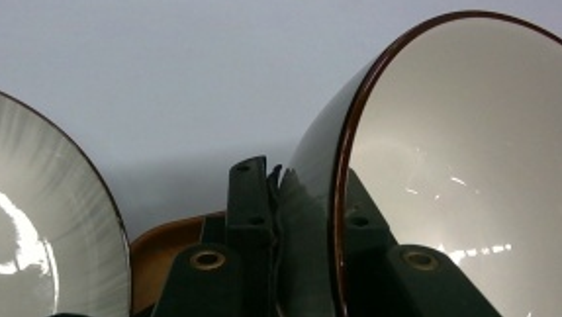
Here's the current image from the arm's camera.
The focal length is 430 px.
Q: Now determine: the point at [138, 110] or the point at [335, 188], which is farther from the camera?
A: the point at [138, 110]
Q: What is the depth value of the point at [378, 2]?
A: around 14 inches
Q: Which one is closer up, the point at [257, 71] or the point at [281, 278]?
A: the point at [281, 278]
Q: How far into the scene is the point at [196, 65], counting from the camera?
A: around 10 inches
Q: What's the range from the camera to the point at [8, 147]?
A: around 6 inches
